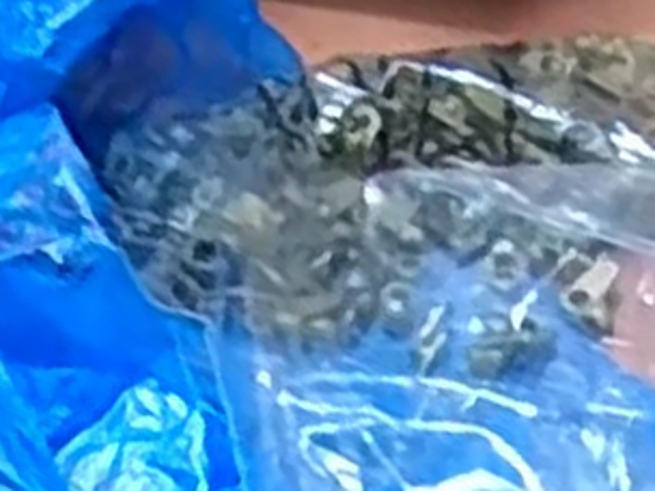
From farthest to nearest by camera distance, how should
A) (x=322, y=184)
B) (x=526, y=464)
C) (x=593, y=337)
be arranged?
(x=322, y=184) → (x=593, y=337) → (x=526, y=464)

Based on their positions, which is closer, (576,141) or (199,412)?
(199,412)

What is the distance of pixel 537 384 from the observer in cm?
37.4

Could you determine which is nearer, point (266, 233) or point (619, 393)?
point (619, 393)

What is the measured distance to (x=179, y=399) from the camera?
1.160 feet

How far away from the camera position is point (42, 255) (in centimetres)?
35.7

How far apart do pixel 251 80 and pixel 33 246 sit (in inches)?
4.74

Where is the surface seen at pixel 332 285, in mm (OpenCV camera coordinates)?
(1, 10, 410)

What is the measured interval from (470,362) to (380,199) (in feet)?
0.196

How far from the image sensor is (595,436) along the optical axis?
1.183 feet

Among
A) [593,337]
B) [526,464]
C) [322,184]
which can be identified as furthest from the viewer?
[322,184]

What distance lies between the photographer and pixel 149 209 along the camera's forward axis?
0.425 metres

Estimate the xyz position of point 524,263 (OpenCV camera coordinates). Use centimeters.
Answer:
(5.0, 0.5, 40.5)

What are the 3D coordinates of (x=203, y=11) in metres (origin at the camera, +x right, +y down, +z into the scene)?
(-0.034, -0.064, 0.447)

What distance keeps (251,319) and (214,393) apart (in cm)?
4.0

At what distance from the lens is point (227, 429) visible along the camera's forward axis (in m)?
0.351

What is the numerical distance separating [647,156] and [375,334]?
86 mm

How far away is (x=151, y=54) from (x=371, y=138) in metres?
0.079

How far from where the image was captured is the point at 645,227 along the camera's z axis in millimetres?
404

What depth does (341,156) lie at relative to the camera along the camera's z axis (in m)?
0.425

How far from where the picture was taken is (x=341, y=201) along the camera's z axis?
1.389 ft

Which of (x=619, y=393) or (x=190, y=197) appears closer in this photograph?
(x=619, y=393)

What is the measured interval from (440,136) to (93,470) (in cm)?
13.8
